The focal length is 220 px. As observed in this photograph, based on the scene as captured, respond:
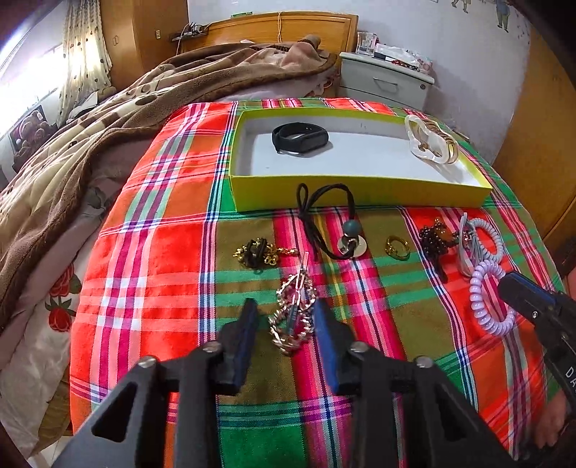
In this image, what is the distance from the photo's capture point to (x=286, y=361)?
4.24 inches

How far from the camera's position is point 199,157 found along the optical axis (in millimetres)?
221

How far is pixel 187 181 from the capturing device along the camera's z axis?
195 millimetres

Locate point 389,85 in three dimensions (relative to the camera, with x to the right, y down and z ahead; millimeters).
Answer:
(422, -655, 640)

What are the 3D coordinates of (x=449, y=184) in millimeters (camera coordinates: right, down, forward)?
(148, -57, 154)

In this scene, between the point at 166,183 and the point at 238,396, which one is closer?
the point at 238,396

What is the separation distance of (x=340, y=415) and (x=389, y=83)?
1.00 metres

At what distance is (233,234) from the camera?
15.6 centimetres

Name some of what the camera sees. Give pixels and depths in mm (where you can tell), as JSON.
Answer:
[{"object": "gold-and-black clip", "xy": [257, 252], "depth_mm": 138}, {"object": "black band", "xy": [301, 139]}, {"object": "yellow tray", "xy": [324, 196]}, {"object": "gold chain hair clip", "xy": [293, 317]}, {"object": "brown blanket", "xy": [108, 126]}, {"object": "black cord necklace", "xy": [335, 223]}]

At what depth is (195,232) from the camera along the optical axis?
0.513ft

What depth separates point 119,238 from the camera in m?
0.15

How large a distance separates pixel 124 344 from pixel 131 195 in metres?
0.15

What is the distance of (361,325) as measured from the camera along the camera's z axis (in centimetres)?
12.0

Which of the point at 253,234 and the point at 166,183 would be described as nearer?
the point at 253,234

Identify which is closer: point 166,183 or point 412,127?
point 166,183

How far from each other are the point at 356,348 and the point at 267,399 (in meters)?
0.06

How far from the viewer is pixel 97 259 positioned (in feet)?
0.46

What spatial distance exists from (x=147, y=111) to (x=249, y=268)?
47.0 centimetres
